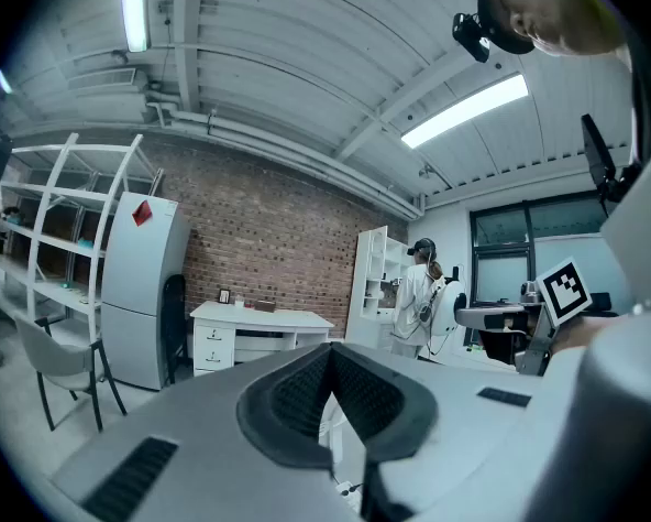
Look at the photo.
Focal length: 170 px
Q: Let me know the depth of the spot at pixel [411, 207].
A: 240.8 cm or so.
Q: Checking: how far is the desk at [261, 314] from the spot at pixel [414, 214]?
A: About 274.8 cm apart.
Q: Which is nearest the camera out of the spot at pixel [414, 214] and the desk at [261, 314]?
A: The desk at [261, 314] is nearer.
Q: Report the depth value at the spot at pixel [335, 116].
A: Maybe 148.7 cm.
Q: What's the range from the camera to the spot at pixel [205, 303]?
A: It's roughly 135.6 cm from the lens.
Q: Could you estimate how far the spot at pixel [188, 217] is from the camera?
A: Around 141.5 cm.
